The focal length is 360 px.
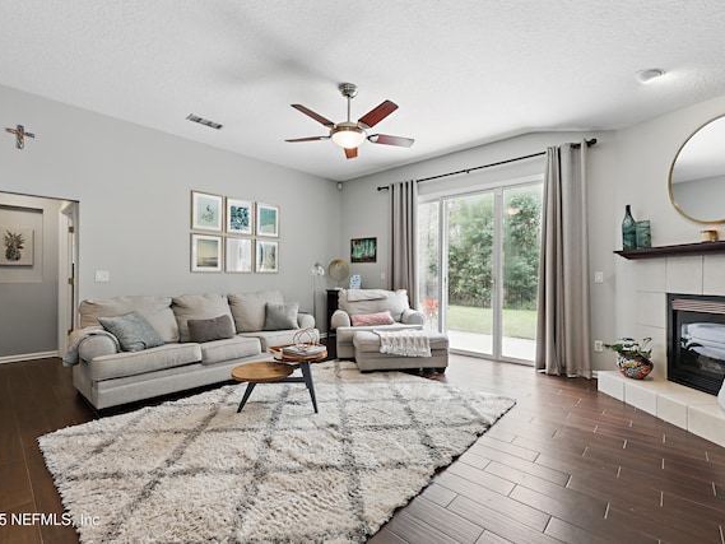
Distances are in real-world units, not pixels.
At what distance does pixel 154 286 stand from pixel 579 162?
5.28m

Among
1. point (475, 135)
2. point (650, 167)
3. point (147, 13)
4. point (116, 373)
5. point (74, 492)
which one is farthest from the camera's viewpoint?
point (475, 135)

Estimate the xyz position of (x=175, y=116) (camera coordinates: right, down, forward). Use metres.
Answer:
(-2.09, -1.74, 4.00)

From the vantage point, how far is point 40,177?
11.9 feet

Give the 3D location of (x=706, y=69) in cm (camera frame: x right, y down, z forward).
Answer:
(272, -160, 276)

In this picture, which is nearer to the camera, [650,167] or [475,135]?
[650,167]

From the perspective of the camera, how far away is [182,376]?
3.41 metres

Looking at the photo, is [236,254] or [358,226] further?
[358,226]

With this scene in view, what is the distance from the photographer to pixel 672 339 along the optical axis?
3345 millimetres

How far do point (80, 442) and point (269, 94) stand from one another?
320 centimetres

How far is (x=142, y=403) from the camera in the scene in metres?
3.25

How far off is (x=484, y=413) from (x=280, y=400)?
176 centimetres

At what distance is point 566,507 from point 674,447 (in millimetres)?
1267

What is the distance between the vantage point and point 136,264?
4.27 meters

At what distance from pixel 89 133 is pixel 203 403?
3.18 metres

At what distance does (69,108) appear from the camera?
3.78 metres

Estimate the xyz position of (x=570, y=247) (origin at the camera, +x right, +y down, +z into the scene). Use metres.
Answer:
(2.40, -0.28, 4.06)

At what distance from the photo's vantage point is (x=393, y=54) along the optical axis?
2744mm

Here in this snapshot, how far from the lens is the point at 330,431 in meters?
2.56

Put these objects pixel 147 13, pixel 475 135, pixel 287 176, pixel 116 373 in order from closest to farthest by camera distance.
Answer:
pixel 147 13 < pixel 116 373 < pixel 475 135 < pixel 287 176

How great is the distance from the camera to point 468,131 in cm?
431

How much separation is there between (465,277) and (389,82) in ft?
9.58

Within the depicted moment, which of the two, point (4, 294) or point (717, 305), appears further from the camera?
point (4, 294)
